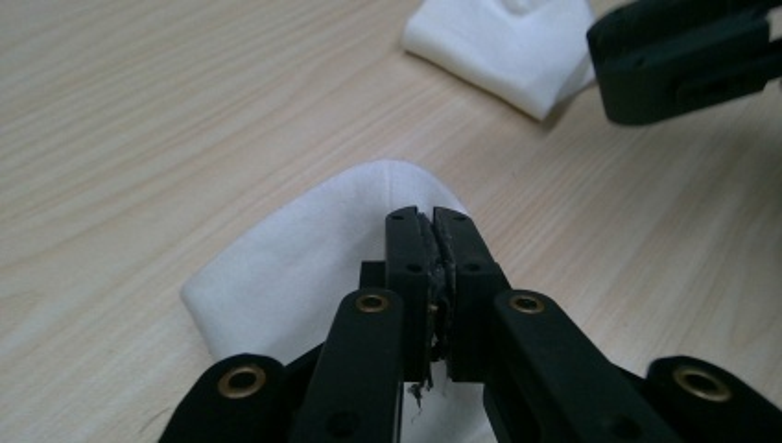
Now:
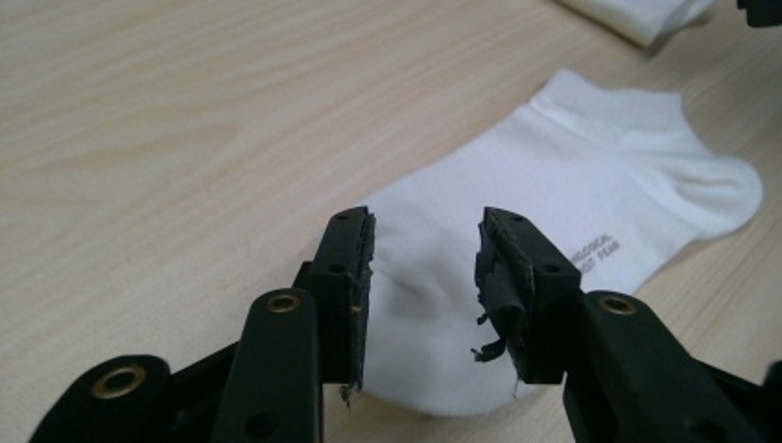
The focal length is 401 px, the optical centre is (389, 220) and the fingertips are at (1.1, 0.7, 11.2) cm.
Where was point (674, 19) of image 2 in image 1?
[569, 85]
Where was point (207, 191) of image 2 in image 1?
out of view
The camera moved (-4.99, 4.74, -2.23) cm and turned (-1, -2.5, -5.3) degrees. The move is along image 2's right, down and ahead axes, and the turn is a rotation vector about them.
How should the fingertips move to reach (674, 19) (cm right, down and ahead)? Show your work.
Same point in image 1: (569, 85)
Lens distortion: small
With the camera's turn undone = (569, 85) rotated by (1, 2.5, 5.3) degrees = (604, 93)
Disparity in y = 93 - 19 = 74 px
Pixels from centre = 93 - 220 = -127 px
Depth = (focal length * move down - pixels from centre * move ahead) / disparity = (401 * 4.74 - (-127) * (-2.23)) / 74 = (1900.74 - 283.21) / 74 = 1617.53 / 74 = 21.9 cm
Right of the camera ~ 15.8 cm
Down from the camera ~ -11.1 cm
Offset = (right, down, depth) - fingertips = (15.8, -11.1, 21.9) - (1.1, 0.7, 11.2) = (14.7, -11.8, 10.7) cm
Is that point where the fingertips would close? no
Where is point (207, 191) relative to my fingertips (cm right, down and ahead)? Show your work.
Same point in image 1: out of view, so can't triangulate
Depth by eye ~ 14.1 cm
Right of the camera = (x - centre x) * depth / focal length = (207 - 389) * 14.1 / 401 = -6.4 cm
Down from the camera = (y - centre y) * depth / focal length = (191 - 220) * 14.1 / 401 = -1.0 cm
Offset = (right, down, depth) - fingertips = (-6.4, -1.0, 14.1) - (1.1, 0.7, 11.2) = (-7.5, -1.7, 2.9) cm
Is that point where the fingertips would close? no
